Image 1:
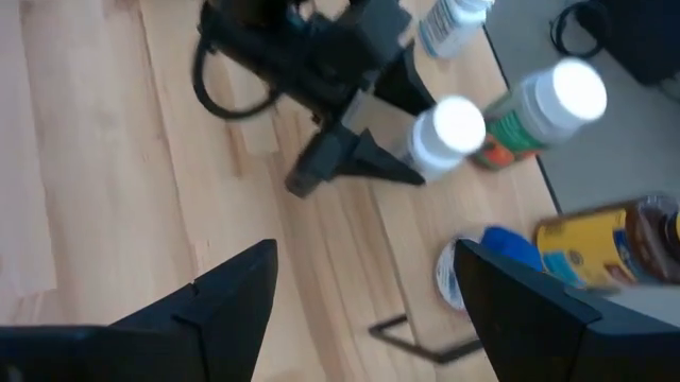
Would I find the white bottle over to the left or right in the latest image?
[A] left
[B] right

[B] right

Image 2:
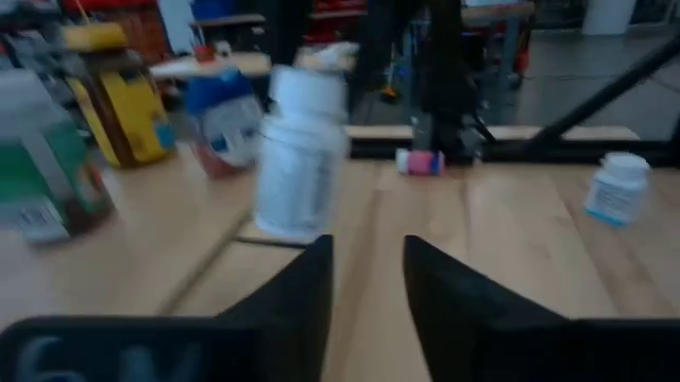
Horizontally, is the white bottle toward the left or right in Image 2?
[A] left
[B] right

[B] right

